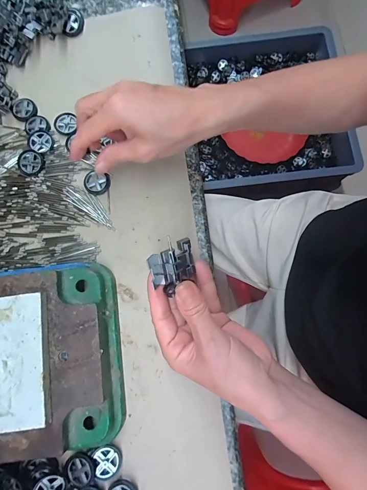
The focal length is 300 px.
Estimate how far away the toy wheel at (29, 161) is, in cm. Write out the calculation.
Endpoints: (17, 163), (45, 163)
Real span: about 3.1 cm
Span in pixels = 45 - 17 = 28 px
Distance from the camera = focal length * real span / span in pixels = 300 * 3.1 / 28 = 33.2 cm
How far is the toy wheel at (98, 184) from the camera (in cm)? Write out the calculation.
Endpoints: (83, 183), (110, 183)
Real span: about 3.0 cm
Span in pixels = 110 - 83 = 27 px
Distance from the camera = focal length * real span / span in pixels = 300 * 3.0 / 27 = 33.3 cm
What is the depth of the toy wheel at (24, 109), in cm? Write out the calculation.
Endpoints: (11, 109), (37, 109)
Real span: about 3.1 cm
Span in pixels = 37 - 11 = 26 px
Distance from the camera = focal length * real span / span in pixels = 300 * 3.1 / 26 = 35.8 cm
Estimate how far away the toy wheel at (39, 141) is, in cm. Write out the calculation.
Endpoints: (27, 142), (54, 142)
Real span: about 3.0 cm
Span in pixels = 54 - 27 = 27 px
Distance from the camera = focal length * real span / span in pixels = 300 * 3.0 / 27 = 33.3 cm
